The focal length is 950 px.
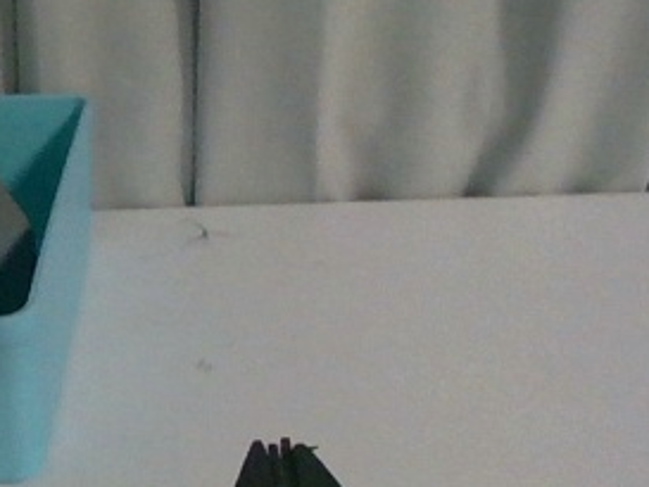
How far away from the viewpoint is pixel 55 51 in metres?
0.579

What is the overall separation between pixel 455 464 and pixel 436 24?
292 mm

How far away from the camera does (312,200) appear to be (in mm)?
686

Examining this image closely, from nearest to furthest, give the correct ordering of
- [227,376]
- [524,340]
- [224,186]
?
1. [227,376]
2. [524,340]
3. [224,186]

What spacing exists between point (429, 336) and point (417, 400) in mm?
56

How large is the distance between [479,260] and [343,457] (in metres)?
0.206

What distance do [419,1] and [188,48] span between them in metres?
0.149

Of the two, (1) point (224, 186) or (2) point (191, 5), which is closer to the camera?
(2) point (191, 5)

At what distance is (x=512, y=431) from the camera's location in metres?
0.501

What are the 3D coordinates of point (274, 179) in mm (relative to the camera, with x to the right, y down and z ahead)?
(-36, -45, 669)

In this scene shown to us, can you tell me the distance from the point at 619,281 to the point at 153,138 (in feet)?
1.019

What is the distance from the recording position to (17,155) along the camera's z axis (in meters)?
0.577

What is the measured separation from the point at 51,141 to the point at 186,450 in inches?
8.80

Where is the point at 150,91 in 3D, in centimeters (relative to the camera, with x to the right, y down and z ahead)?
(-11.4, -10.0, 61.6)

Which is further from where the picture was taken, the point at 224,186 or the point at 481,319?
the point at 224,186

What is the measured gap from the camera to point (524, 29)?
64.5 centimetres

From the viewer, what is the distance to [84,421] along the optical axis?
0.477m

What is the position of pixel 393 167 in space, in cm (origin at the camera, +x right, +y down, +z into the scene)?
(4.7, -5.4, 69.0)

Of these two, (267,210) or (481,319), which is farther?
(267,210)

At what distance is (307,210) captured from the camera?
67.5cm

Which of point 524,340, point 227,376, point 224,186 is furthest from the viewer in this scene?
point 224,186

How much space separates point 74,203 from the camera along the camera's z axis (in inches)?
20.16

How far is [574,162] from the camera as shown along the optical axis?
2.315 ft
